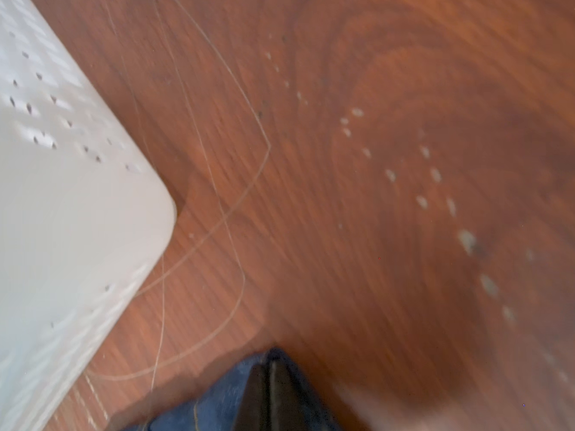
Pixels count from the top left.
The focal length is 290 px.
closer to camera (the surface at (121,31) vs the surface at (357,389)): The surface at (357,389)
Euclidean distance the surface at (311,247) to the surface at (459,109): 5.1 centimetres
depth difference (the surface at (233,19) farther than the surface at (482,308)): 2.0 centimetres
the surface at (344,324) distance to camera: 8.9 centimetres
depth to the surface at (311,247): 9.1 centimetres
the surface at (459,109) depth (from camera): 7.2 centimetres
